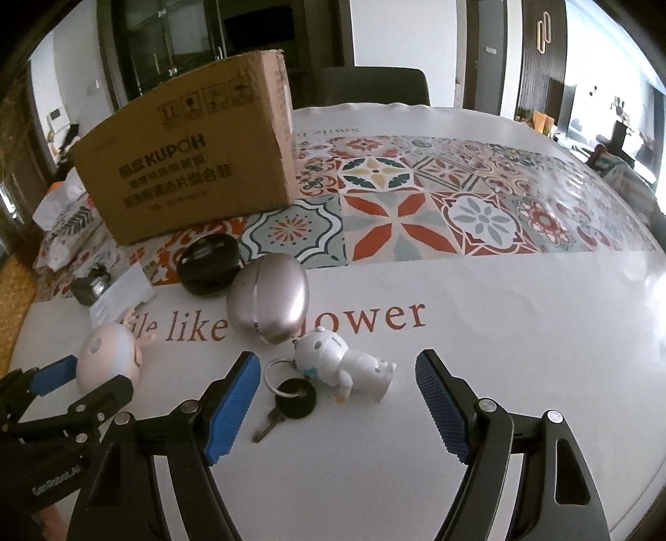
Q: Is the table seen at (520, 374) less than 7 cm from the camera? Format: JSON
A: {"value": false}
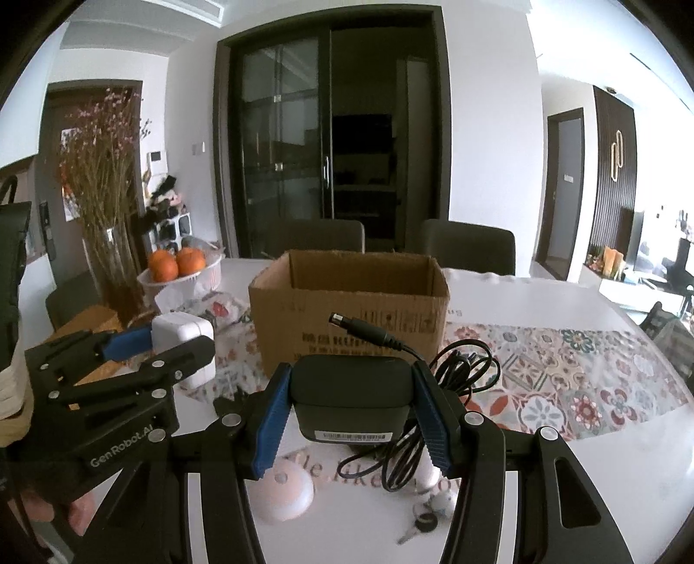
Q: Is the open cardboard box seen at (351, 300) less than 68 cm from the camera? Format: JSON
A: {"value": true}
